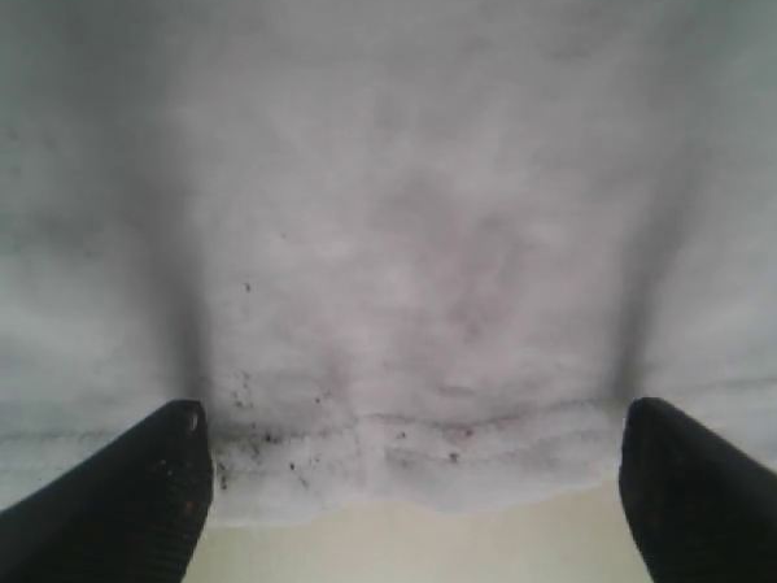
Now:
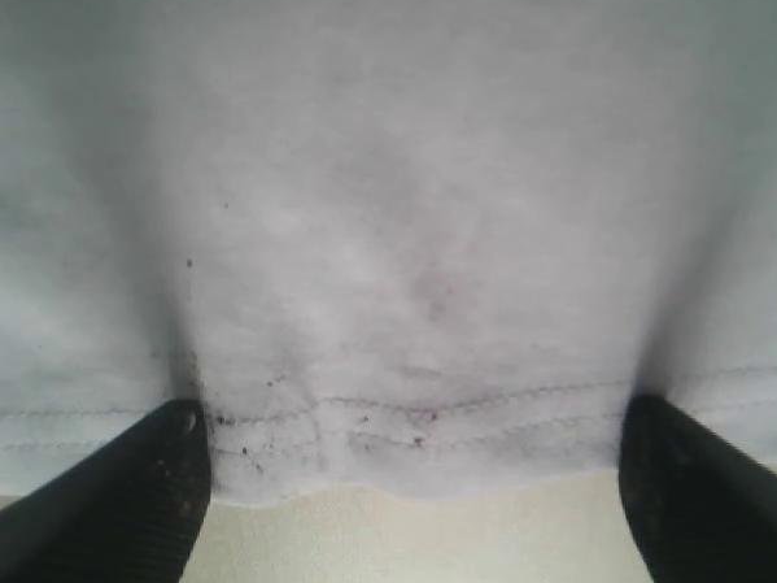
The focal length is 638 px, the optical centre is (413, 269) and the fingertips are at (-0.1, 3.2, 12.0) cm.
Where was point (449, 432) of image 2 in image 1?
[483, 448]
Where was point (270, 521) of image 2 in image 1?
[311, 538]
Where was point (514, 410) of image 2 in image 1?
[540, 425]
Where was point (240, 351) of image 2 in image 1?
[291, 370]
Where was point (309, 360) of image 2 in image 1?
[353, 378]
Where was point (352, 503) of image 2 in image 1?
[387, 519]
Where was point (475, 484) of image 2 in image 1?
[505, 497]
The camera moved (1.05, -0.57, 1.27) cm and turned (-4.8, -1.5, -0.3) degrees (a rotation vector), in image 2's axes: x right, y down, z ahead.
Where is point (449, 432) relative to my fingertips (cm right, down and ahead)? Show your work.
Match in image 1: (483, 448)
Lens distortion: small
Without the rotation = (483, 448) rotated by (4.8, 1.5, 0.3) degrees = (498, 392)
Parallax in x = 498 − 449 = 49 px
Pixels from centre = 498 − 413 = 85 px
Depth = (focal length × move right − pixels from centre × move ahead) / parallax = (638 × 1.05 − 85 × 1.27) / 49 = (669.9 − 107.95) / 49 = 561.95 / 49 = 11.5 cm
Right of the camera = (x − centre x) × depth / focal length = (449 − 413) × 11.5 / 638 = 0.6 cm
Down from the camera = (y − centre y) × depth / focal length = (432 − 269) × 11.5 / 638 = 2.9 cm
From the fingertips = (right, down, depth) − fingertips = (0.6, 2.9, 11.5) − (-0.1, 3.2, 12.0) = (0.7, -0.3, -0.5) cm
Would closing now pinch that exact spot? yes
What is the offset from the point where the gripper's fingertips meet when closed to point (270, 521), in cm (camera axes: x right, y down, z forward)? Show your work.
Match in image 1: (311, 538)
Lens distortion: small
Without the rotation = (311, 538) rotated by (4.8, 1.5, 0.3) degrees = (330, 476)
Parallax in x = 330 − 270 = 60 px
Pixels from centre = 330 − 413 = -83 px
Depth = (focal length × move right − pixels from centre × move ahead) / parallax = (638 × 1.05 − (-83) × 1.27) / 60 = (669.9 − (-105.41)) / 60 = 775.31 / 60 = 12.9 cm
Right of the camera = (x − centre x) × depth / focal length = (270 − 413) × 12.9 / 638 = -2.9 cm
Down from the camera = (y − centre y) × depth / focal length = (521 − 269) × 12.9 / 638 = 5.1 cm
From the fingertips = (right, down, depth) − fingertips = (-2.9, 5.1, 12.9) − (-0.1, 3.2, 12.0) = (-2.8, 1.9, 0.9) cm
Would closing now pinch that exact spot? no
